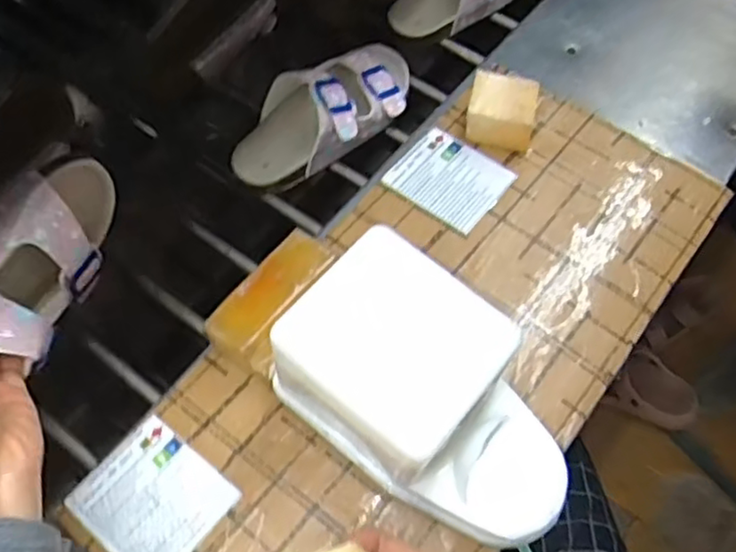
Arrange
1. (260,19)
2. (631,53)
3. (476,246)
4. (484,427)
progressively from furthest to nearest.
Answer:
(260,19)
(631,53)
(476,246)
(484,427)

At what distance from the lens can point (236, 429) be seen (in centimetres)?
44.1

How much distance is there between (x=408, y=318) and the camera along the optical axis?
1.203 feet

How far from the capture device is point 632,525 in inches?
44.75

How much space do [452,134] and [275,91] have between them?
0.532ft

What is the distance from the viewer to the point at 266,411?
0.447 meters

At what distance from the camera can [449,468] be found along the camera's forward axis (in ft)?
1.291

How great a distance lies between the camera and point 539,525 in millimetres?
386

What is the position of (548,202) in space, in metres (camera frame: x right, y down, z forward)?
(0.142, -0.058, 0.524)

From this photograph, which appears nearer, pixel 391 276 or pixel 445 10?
pixel 391 276

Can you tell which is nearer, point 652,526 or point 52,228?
point 52,228

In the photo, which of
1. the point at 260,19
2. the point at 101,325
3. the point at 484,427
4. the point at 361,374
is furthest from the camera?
the point at 101,325

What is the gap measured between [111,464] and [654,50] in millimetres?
580

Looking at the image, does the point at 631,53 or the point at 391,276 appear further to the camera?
the point at 631,53

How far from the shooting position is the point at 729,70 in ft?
1.963

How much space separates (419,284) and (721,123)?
36.9 cm

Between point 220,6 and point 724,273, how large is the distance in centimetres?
102.7

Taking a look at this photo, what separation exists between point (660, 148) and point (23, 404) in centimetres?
51.2

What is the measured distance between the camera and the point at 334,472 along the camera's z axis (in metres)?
0.426

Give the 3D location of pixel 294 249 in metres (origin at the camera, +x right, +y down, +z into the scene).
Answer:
(-0.051, -0.018, 0.467)

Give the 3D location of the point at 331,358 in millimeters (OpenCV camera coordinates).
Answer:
(-19, 44, 349)

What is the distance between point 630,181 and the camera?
1.761 ft

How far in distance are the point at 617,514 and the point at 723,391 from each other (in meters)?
0.368
